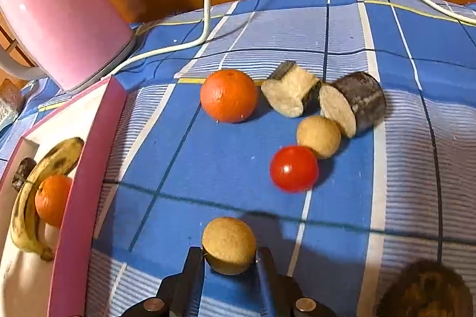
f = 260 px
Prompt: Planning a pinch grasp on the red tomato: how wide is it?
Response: 2.6 cm.

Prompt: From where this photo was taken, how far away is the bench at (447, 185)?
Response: 10.9 cm.

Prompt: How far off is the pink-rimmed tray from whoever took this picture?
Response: 15.6 cm.

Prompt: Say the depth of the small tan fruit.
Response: 11.3 cm.

